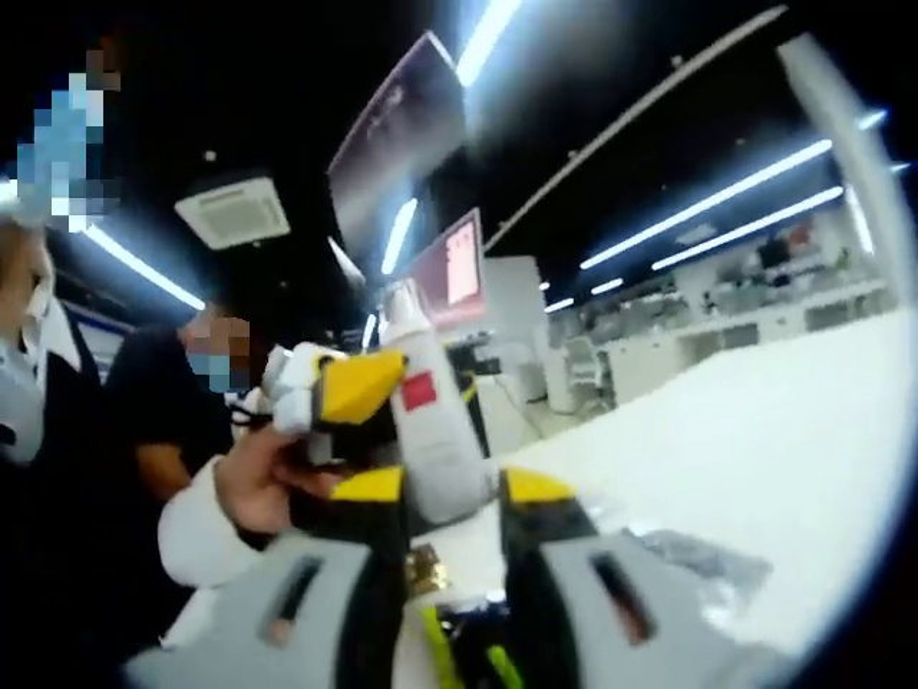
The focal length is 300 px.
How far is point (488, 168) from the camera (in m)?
2.863
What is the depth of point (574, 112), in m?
1.969
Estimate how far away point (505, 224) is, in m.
4.007
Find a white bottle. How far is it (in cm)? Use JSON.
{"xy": [445, 462], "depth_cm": 11.4}
